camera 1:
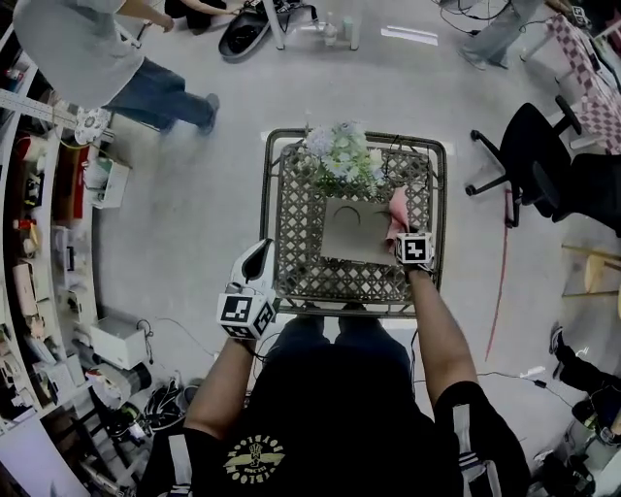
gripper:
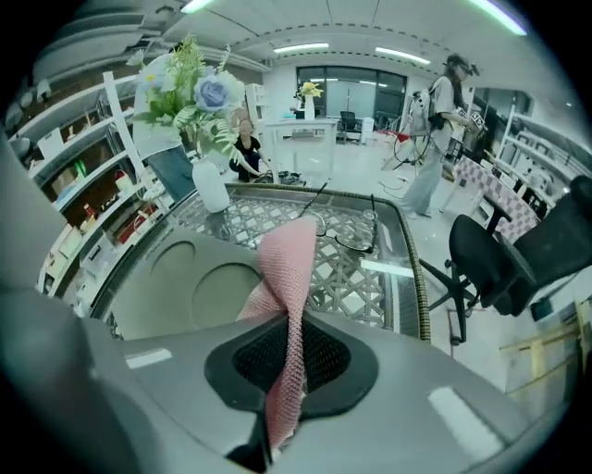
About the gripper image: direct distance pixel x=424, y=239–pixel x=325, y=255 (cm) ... 141.5
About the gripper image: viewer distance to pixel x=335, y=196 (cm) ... 31.9
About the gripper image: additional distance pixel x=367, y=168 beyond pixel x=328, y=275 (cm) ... 197.8
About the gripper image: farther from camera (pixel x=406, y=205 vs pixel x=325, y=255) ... pixel x=406, y=205
